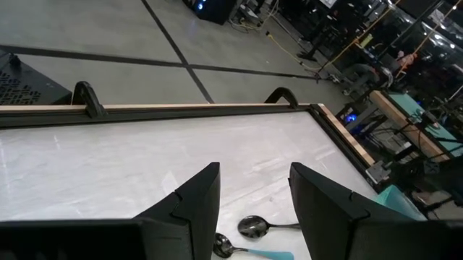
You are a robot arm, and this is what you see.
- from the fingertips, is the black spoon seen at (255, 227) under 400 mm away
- Yes.
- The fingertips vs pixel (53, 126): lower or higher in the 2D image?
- Lower.
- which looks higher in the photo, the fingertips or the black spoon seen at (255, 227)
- The fingertips.
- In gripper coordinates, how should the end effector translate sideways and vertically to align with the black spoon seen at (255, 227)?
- Right: 25 mm; down: 233 mm.
